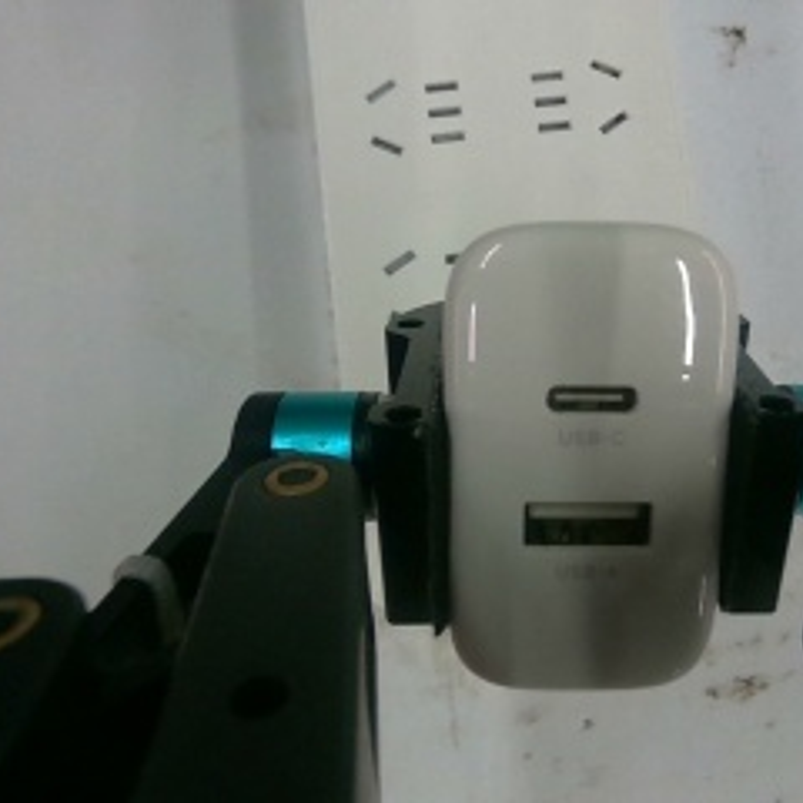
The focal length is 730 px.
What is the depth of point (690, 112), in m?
0.205
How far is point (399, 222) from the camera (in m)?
0.167
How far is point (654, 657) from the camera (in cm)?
9.4
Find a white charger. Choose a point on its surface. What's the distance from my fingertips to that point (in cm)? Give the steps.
Where the fingertips would meet: at (558, 443), depth: about 11.2 cm
White charger: at (590, 453), depth: about 8.9 cm
Ahead = object depth - fingertip depth = 8.9 - 11.2 = -2.3 cm
Right of the fingertips: about 0.2 cm
Down from the fingertips: about 0.0 cm
Distance = sqrt(ahead^2 + right^2 + down^2) = sqrt((-2.3)^2 + 0.2^2 + 0.0^2) = 2.3 cm
